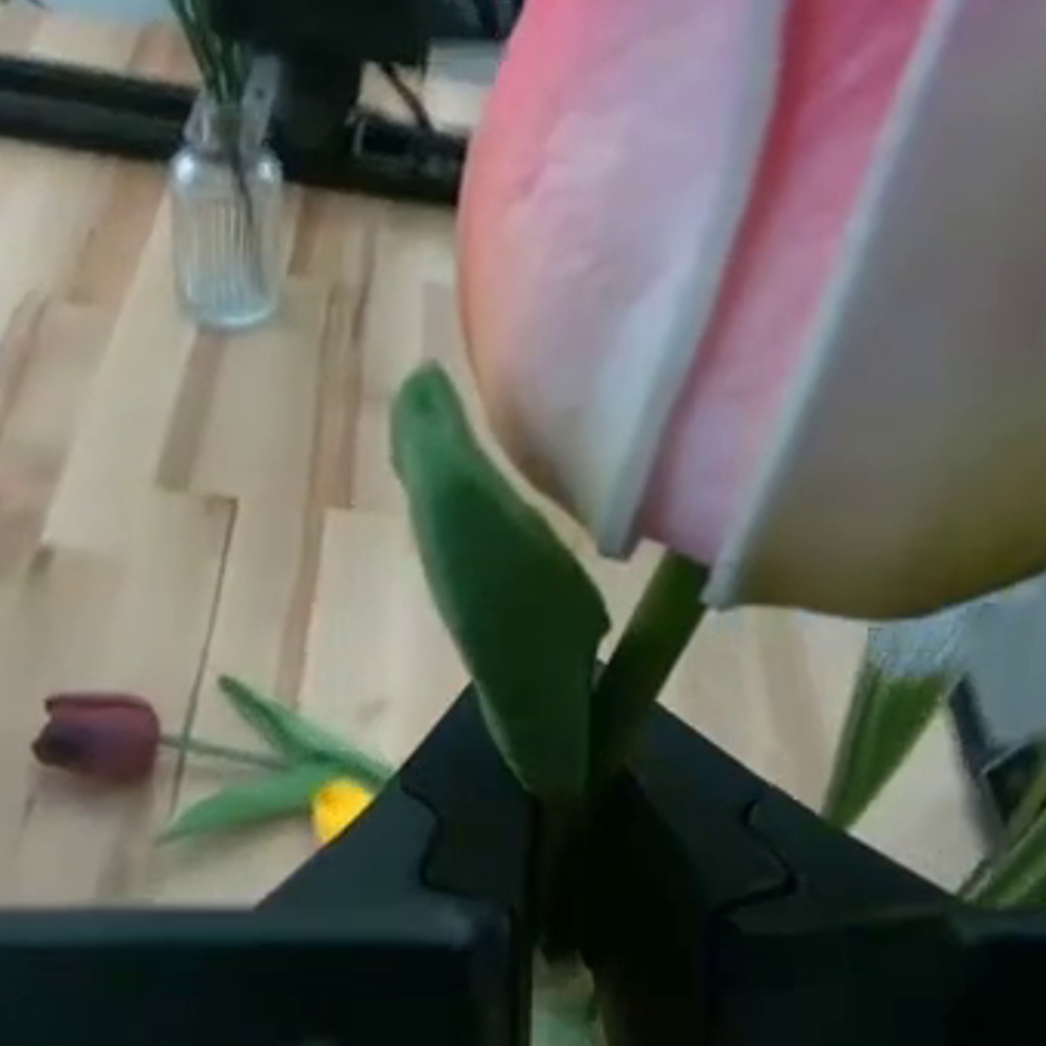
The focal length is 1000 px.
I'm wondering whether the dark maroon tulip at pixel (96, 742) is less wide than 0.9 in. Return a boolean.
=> false
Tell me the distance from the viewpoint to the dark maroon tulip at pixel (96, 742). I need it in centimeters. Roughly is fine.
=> 40 cm
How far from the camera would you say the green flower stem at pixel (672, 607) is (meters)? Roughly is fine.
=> 0.08 m
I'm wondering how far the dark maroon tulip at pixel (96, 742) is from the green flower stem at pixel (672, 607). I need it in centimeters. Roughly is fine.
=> 37 cm
